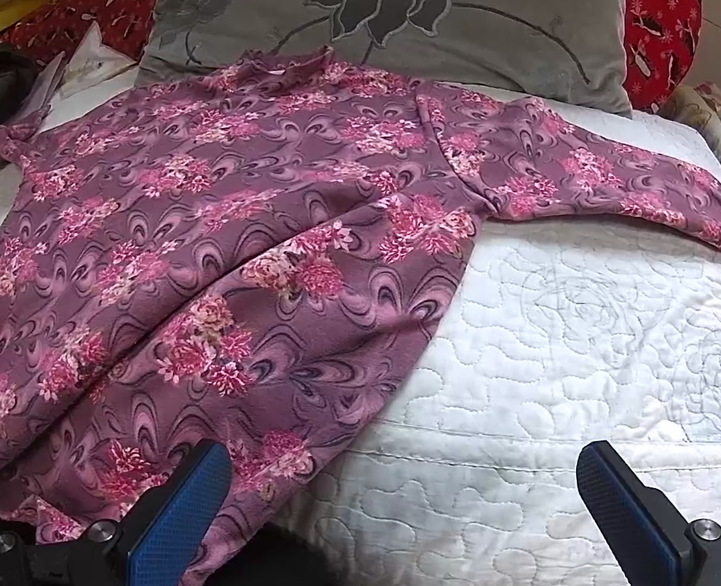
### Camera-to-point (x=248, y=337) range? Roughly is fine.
Roughly 214 mm from the viewpoint.

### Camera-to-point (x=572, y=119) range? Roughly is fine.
Roughly 380 mm from the viewpoint.

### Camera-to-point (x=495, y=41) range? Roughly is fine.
Roughly 382 mm from the viewpoint.

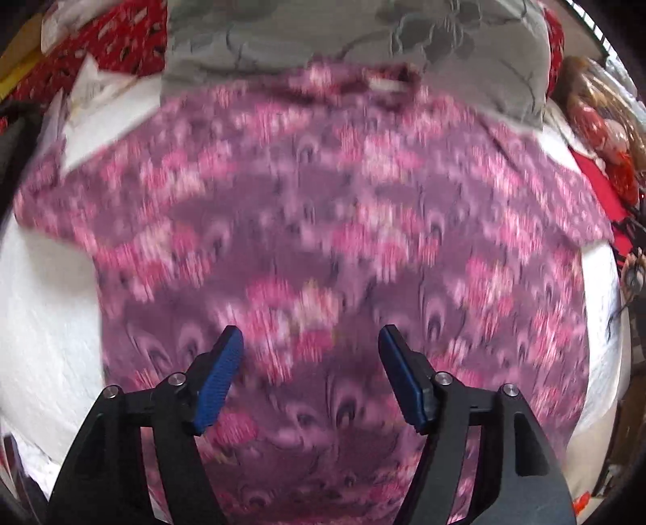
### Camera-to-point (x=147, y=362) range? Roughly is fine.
Roughly 121 mm from the viewpoint.

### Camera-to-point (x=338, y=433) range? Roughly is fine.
Roughly 119 mm from the viewpoint.

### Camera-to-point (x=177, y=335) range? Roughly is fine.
Roughly 130 mm from the viewpoint.

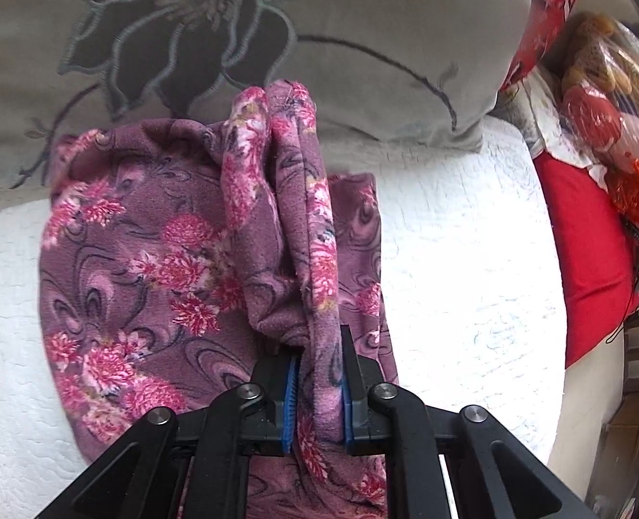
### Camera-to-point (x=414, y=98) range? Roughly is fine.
Roughly 197 mm from the viewpoint.

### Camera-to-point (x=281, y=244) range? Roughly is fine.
Roughly 91 mm from the viewpoint.

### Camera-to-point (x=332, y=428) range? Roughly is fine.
Roughly 72 mm from the viewpoint.

